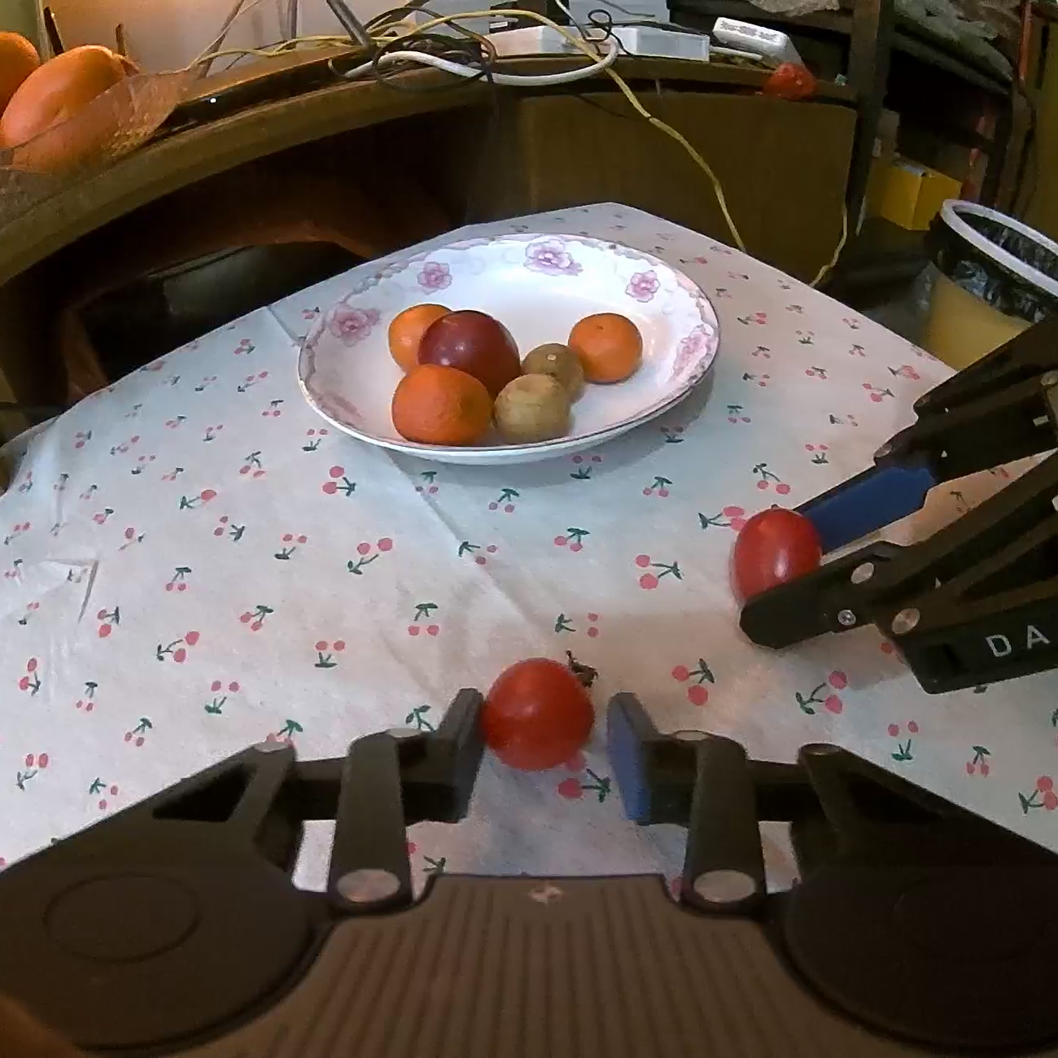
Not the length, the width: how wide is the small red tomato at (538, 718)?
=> roughly 3 cm
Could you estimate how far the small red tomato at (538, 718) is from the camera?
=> Close to 14 cm.
